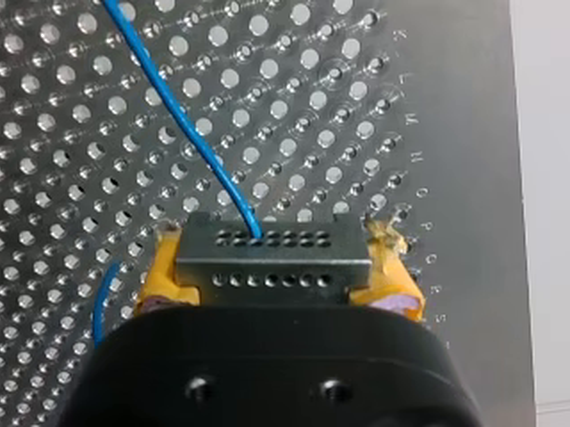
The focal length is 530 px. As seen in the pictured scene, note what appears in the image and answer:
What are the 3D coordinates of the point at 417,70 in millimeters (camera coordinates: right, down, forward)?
(64, -69, 260)

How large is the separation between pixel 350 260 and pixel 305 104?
166 millimetres

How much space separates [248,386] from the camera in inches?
2.93

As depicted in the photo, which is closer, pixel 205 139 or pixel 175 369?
pixel 175 369

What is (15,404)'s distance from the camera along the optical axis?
0.364 metres

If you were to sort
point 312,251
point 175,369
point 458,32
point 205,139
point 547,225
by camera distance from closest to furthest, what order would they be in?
point 175,369, point 312,251, point 458,32, point 205,139, point 547,225

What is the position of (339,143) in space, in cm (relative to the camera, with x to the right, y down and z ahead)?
(2.8, -3.6, 27.6)

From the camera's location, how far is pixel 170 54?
0.262m

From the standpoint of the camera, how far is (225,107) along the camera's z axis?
27.1cm

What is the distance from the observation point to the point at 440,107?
0.266 meters

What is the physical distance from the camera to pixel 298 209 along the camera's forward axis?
293 millimetres

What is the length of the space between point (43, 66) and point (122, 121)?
0.046m

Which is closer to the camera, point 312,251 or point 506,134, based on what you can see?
point 312,251

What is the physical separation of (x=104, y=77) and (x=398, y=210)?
0.168 meters

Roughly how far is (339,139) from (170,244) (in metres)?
0.163

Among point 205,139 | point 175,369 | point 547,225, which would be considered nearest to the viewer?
point 175,369

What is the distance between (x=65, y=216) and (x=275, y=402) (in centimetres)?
26.4

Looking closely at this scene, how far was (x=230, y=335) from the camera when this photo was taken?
3.28 inches

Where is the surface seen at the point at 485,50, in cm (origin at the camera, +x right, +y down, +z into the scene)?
(9.4, -7.6, 25.4)

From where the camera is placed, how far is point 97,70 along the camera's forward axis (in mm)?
267

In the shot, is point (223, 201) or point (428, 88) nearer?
point (428, 88)

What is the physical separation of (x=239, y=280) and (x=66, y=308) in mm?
247

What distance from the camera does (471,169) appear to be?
27.9cm
